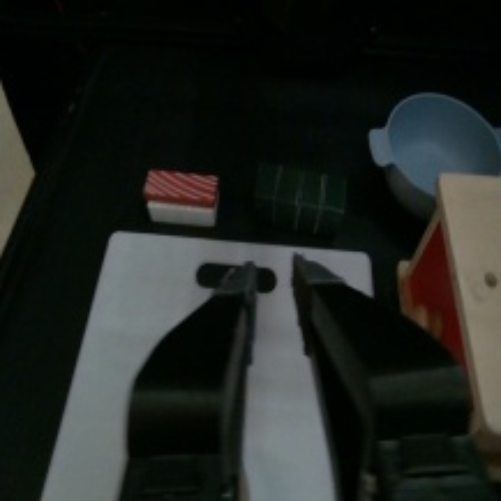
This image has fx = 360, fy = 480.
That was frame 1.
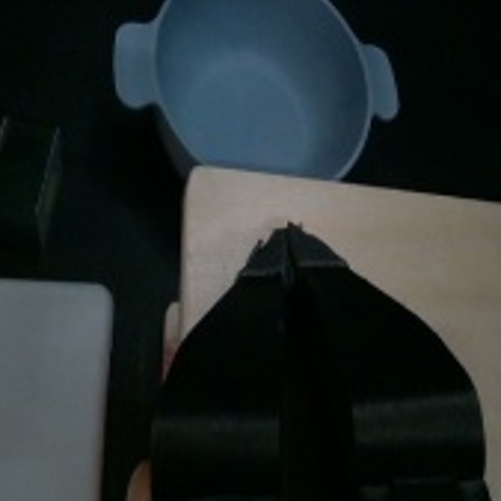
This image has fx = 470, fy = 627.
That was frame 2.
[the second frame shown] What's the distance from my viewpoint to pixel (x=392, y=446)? That's 0.071 m.
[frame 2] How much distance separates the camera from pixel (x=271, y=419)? Looks like 0.073 m.
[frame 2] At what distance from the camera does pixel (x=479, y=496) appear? The camera is 0.071 m from pixel (x=479, y=496).
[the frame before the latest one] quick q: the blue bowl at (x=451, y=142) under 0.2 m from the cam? no
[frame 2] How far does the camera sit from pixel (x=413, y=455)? Approximately 0.071 m.
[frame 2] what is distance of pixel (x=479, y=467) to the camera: About 0.071 m from the camera.
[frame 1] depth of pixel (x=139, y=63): Depth: 0.516 m.
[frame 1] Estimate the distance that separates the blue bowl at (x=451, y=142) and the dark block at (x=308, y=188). roughly 0.174 m
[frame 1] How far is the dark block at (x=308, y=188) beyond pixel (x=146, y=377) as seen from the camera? 0.287 m.
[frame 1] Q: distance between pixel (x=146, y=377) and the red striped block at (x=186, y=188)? My estimate is 0.308 m.
